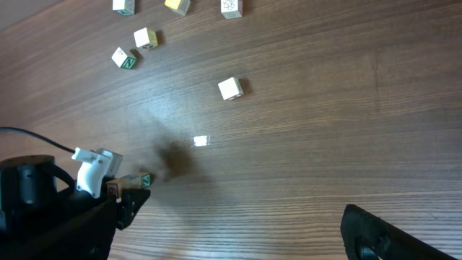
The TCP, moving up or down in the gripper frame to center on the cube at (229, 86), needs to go 1.1 inches down.
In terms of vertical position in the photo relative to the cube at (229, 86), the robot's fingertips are further down.
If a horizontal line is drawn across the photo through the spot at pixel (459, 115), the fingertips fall below it.
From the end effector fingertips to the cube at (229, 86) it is 12.9 inches.
